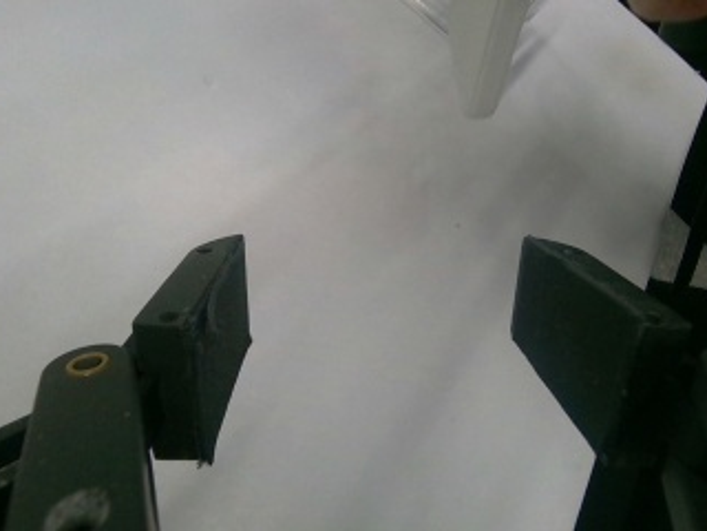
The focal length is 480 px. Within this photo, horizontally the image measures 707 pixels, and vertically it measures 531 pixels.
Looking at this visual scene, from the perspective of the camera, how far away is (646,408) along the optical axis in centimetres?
7.5

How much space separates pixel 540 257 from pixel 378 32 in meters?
0.232

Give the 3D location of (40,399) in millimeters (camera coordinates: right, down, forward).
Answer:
(-40, 17, 60)

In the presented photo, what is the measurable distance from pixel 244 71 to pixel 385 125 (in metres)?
0.077

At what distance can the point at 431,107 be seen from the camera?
0.277m

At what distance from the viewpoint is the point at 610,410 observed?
0.256 feet

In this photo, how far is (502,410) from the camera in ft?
0.697

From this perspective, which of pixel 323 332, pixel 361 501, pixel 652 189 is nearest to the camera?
pixel 361 501

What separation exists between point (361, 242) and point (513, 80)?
186mm

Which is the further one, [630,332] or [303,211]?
[303,211]

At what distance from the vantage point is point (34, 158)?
0.170 meters

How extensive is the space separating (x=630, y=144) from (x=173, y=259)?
331mm

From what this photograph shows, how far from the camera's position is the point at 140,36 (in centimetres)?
21.2

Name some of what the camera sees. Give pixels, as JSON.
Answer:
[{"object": "clear tray", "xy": [480, 51]}]

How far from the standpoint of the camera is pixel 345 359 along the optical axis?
7.50 inches

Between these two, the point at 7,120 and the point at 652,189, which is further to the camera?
the point at 652,189

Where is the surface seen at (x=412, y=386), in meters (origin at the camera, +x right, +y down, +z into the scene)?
(0.024, 0.050, 0.198)

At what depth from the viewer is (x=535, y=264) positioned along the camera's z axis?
0.103m
